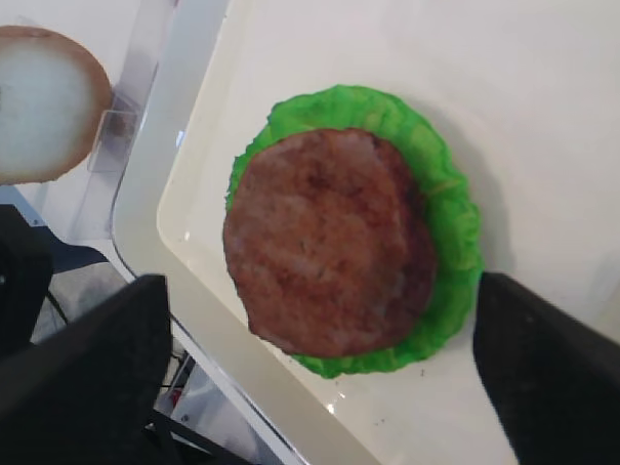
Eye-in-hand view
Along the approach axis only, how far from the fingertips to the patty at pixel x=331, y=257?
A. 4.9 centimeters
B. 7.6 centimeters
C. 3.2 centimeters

A. 4.9 centimeters

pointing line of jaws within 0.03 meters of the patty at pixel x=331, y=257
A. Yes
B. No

A. Yes

